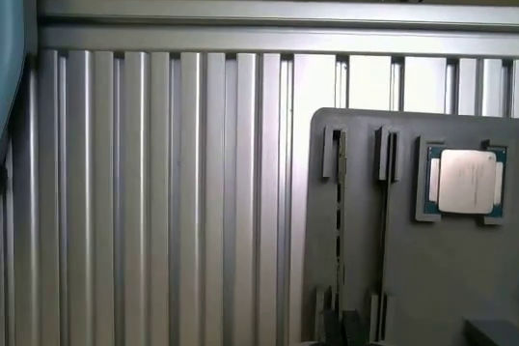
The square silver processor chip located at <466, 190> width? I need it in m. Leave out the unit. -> 0.038
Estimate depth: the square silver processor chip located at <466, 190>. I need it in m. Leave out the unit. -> 0.257
